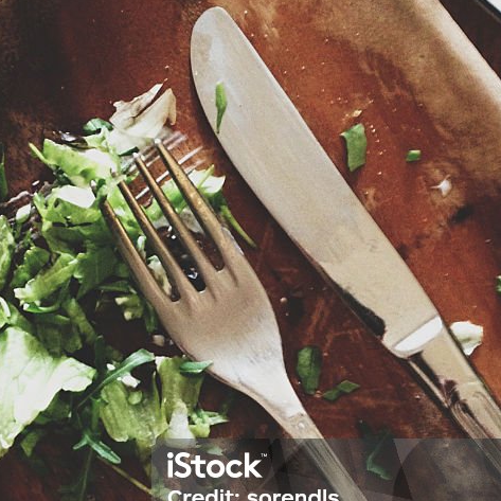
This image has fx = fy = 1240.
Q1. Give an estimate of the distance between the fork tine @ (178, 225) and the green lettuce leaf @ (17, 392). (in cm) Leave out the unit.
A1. 5.7

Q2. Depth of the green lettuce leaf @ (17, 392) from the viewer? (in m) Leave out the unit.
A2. 0.303

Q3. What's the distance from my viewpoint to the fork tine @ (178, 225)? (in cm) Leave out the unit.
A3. 30.3

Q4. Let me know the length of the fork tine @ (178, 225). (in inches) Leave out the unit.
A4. 1.4

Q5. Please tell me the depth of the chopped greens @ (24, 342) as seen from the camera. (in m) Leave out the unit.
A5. 0.308

